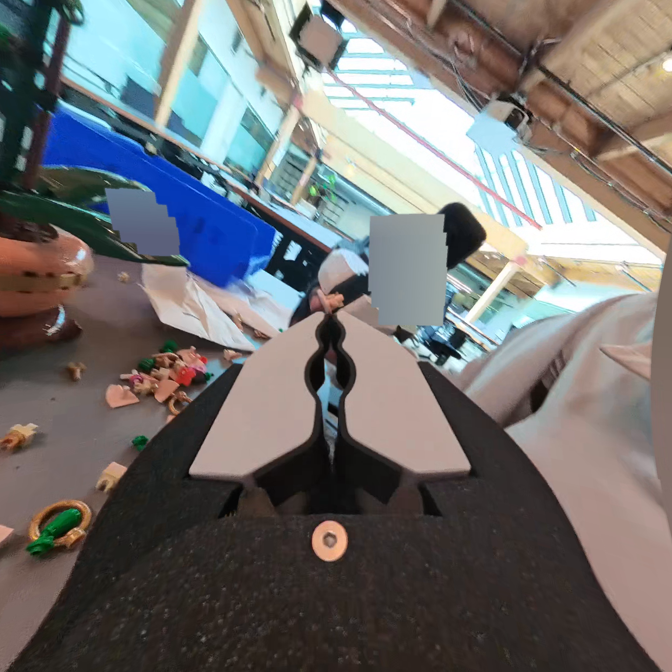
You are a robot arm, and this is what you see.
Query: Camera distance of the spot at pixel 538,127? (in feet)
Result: around 11.7 feet
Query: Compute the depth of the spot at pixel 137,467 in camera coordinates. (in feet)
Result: around 0.2 feet
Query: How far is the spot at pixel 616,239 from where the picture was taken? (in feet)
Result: around 14.8 feet
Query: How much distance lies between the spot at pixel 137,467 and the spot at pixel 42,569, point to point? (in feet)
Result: around 0.3 feet
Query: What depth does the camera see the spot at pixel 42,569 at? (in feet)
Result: around 0.4 feet
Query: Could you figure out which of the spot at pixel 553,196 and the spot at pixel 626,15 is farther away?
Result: the spot at pixel 553,196
